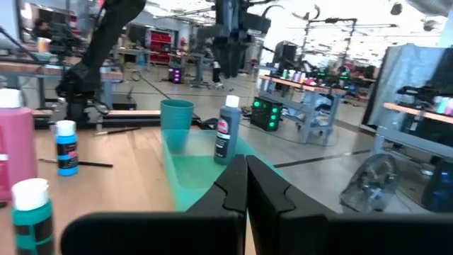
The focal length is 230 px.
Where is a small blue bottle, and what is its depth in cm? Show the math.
Location: (65, 132)
Edge pixels: (65, 120), (68, 176)
Size in the image = √((68 - 65)² + (176 - 120)²) = 56 px
Real size ≈ 10.5 cm
Distance from the camera = focal length · real size / size in the image = 230 · 10.5 / 56 = 43.1 cm
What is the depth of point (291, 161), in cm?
273.4
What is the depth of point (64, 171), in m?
0.419
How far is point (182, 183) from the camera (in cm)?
45.7
